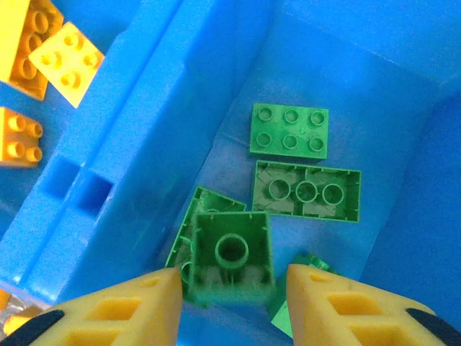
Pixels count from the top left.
Q1. If the arm adds an item to the left end of the row formed by the green brick at [287, 189] and the green lego at [207, 201], which one does it go next to, the green brick at [287, 189] or the green lego at [207, 201]?
A1. the green lego

Q2. If the green brick at [287, 189] and the green lego at [207, 201] were packed in a box in reverse order from how the photo shows them, which side would the green lego at [207, 201] be on, left or right?
A2. right

